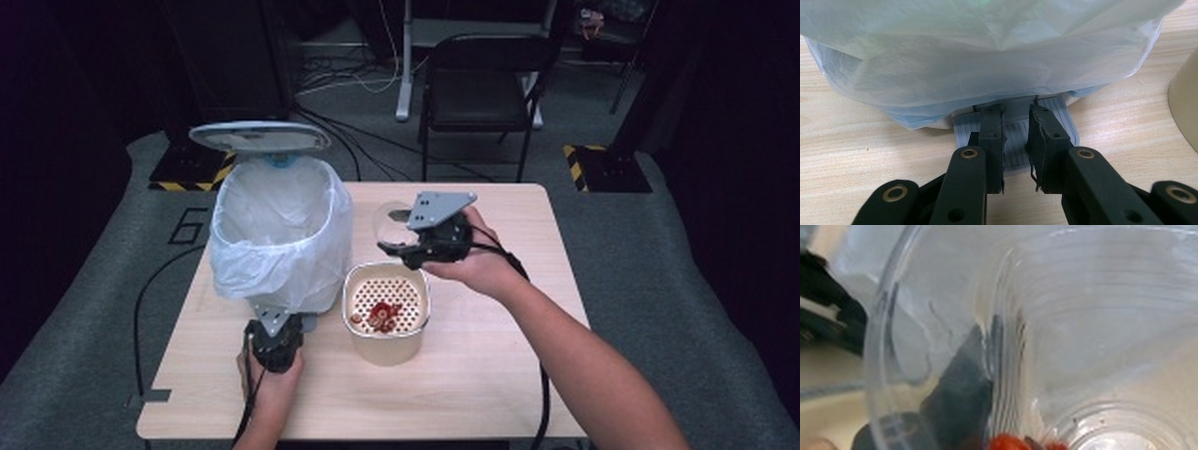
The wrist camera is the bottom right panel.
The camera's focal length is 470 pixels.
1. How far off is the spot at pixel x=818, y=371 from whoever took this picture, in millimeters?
365 millimeters.
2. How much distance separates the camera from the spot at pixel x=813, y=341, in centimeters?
32.4 centimeters.
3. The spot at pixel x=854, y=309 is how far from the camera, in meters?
0.349 meters.
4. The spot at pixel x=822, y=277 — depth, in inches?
13.3 inches.
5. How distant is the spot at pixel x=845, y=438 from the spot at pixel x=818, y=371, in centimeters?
15.1 centimeters.
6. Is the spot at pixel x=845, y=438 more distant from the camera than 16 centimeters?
Yes.
